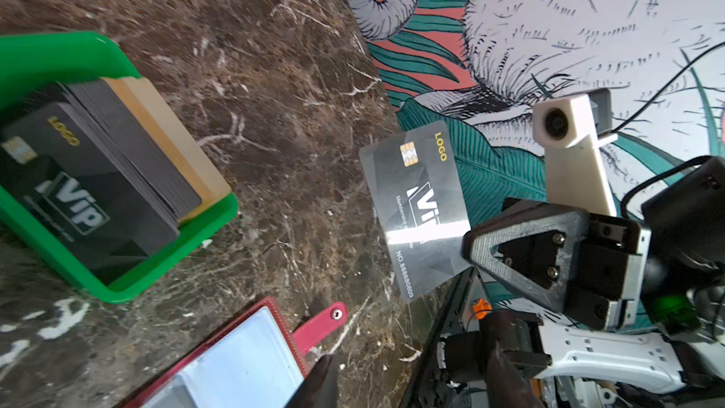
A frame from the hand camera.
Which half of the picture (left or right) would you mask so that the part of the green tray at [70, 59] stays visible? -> Right
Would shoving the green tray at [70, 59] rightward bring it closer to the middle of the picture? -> Yes
